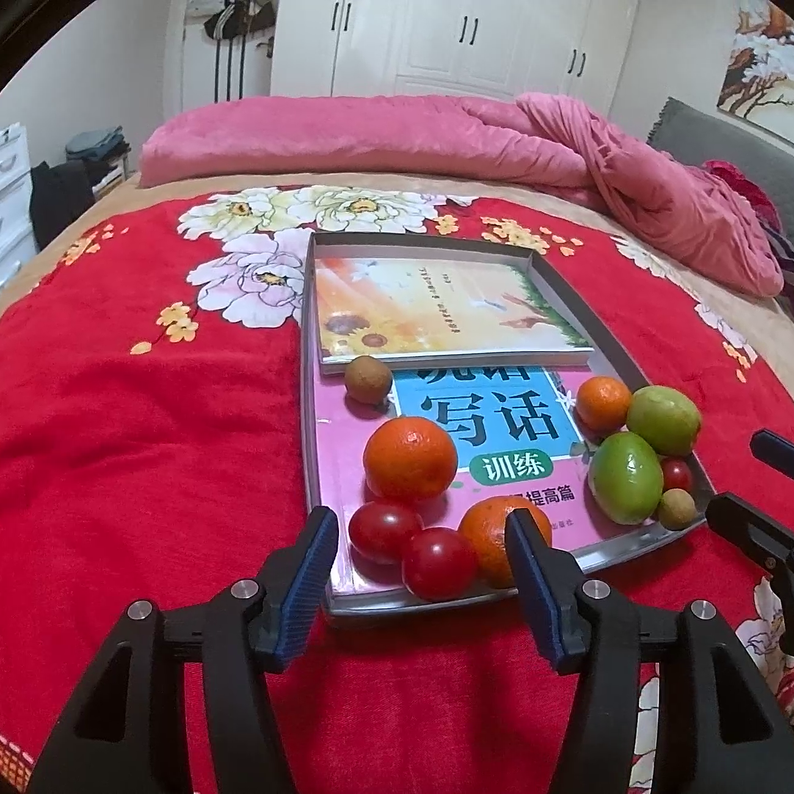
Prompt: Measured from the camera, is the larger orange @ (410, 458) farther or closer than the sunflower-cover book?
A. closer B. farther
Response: A. closer

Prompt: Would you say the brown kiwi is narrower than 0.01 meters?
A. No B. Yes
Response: A. No

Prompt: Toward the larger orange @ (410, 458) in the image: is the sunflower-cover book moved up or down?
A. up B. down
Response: B. down

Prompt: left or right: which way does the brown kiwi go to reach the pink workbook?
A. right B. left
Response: A. right

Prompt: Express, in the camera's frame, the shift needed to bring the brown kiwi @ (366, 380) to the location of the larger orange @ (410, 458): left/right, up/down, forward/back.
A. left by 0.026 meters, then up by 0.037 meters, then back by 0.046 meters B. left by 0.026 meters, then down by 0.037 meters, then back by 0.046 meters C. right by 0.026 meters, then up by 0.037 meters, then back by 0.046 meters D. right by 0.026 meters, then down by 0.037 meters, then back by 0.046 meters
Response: D. right by 0.026 meters, then down by 0.037 meters, then back by 0.046 meters

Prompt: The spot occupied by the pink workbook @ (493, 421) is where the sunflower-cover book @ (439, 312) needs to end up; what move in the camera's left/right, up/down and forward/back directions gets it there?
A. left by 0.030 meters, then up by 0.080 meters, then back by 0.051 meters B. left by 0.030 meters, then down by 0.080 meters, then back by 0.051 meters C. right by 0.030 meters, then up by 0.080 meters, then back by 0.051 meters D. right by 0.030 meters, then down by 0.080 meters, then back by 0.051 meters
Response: D. right by 0.030 meters, then down by 0.080 meters, then back by 0.051 meters

